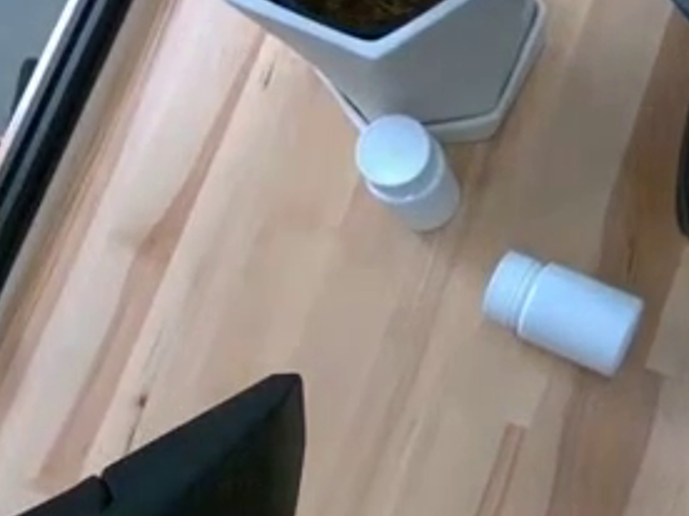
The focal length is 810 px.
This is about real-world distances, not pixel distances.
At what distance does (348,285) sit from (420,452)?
3.84 inches

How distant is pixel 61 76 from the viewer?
51.7 centimetres

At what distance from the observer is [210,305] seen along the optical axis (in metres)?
0.46

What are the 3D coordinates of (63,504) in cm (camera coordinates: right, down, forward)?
(-2.4, 2.1, 7.2)

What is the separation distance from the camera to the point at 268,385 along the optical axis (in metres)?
0.10

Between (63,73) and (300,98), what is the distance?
14.8 centimetres

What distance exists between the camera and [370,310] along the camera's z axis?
1.426 feet

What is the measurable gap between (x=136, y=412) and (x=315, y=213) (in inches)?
5.77

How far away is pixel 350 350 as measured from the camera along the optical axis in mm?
433

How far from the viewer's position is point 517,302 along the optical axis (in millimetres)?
377

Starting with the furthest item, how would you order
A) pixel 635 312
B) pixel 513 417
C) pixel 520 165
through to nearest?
1. pixel 520 165
2. pixel 513 417
3. pixel 635 312

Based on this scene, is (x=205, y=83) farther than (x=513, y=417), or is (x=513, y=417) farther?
(x=205, y=83)

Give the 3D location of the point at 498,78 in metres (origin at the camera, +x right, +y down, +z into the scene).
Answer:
(0.077, -0.089, 0.397)

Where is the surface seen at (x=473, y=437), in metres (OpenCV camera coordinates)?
(0.065, 0.091, 0.402)

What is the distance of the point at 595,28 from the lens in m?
0.44

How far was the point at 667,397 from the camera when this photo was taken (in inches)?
14.86

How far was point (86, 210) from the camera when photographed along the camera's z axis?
50.2 centimetres

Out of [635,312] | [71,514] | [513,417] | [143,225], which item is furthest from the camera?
[143,225]

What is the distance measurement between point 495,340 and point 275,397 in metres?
0.33

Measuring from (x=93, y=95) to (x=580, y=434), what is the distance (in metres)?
0.35

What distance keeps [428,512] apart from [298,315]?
126mm

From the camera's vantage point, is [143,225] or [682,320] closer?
[682,320]
